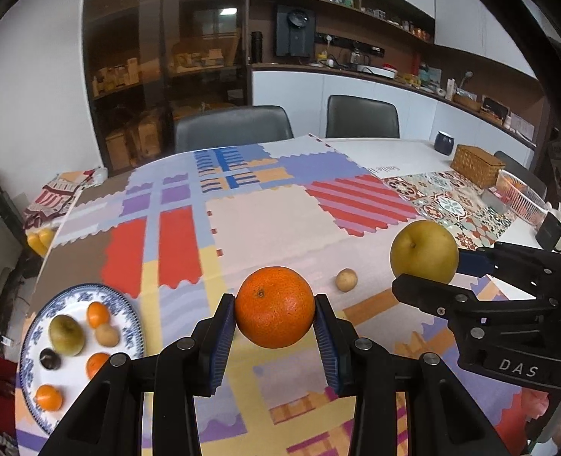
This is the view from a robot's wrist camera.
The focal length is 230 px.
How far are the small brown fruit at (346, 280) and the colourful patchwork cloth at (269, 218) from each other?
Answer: approximately 6.6 inches
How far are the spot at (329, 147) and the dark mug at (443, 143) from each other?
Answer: approximately 22.2 inches
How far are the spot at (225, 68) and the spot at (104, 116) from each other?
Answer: approximately 27.2 inches
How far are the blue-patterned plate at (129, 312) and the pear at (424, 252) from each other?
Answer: approximately 11.3 inches
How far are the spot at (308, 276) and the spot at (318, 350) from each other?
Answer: approximately 3.8 inches
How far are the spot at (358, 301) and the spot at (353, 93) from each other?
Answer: approximately 51.7 inches
